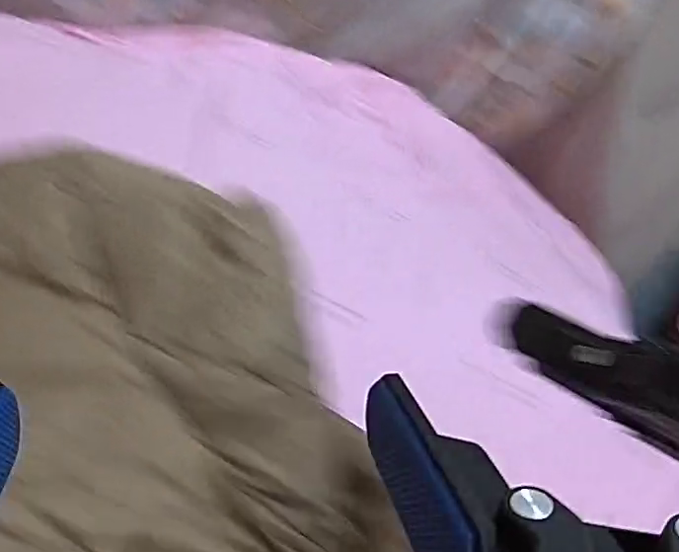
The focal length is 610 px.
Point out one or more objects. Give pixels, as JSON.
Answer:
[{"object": "tan garment", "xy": [112, 471]}]

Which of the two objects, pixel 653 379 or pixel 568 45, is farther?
pixel 568 45

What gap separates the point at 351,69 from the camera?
0.972 m

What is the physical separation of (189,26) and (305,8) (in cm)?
18.1

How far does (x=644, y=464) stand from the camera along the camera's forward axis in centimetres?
63.6

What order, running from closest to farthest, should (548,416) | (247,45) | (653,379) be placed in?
(653,379)
(548,416)
(247,45)

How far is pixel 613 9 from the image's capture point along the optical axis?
0.940 m

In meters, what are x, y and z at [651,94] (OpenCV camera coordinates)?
(0.634, -0.328, 1.054)

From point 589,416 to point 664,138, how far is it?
0.736 m

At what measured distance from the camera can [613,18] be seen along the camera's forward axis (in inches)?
37.46

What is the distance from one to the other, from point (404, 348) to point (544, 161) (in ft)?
2.508

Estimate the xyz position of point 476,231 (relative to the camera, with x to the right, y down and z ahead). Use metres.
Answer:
(0.198, -0.060, 0.860)

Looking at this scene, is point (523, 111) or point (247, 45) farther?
point (523, 111)

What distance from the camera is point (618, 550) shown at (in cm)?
8.0

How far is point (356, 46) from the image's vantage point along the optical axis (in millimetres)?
963

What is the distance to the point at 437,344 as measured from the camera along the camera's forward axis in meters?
0.618

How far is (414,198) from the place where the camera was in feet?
2.782

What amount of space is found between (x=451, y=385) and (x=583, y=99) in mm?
753
